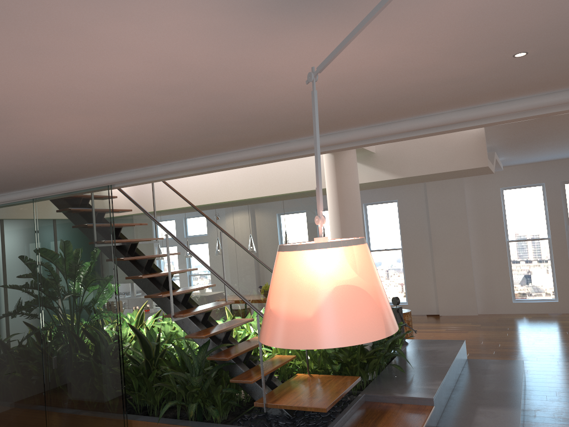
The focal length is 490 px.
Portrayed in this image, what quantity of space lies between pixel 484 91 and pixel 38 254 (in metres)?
3.85

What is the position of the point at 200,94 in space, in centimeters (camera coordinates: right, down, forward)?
(-35, -49, 205)

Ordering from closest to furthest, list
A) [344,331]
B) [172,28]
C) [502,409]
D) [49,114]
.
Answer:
[344,331] < [172,28] < [49,114] < [502,409]

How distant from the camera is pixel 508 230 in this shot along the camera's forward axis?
9.23 meters

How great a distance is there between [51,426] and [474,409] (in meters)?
3.63

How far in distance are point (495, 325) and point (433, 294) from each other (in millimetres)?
1646

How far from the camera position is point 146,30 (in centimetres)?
142

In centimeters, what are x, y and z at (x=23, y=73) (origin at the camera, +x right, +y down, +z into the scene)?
(-88, -47, 166)

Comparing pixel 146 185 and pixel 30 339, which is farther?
pixel 146 185

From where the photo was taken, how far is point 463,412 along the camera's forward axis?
4.12 metres

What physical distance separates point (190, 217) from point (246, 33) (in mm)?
5366

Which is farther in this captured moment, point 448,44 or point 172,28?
point 448,44

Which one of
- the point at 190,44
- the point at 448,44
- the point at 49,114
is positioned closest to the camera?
the point at 190,44

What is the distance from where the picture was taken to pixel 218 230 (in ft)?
21.3

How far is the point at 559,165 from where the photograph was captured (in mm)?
8757

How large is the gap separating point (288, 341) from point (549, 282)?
9.14m

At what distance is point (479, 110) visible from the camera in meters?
2.65

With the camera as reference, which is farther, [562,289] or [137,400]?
[562,289]

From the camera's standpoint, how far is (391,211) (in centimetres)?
1022

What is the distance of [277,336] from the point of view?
1.15 meters

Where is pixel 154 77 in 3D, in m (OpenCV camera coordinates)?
(-0.48, -0.50, 1.80)

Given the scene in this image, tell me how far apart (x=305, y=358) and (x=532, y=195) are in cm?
646

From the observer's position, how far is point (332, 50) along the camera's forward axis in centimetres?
169
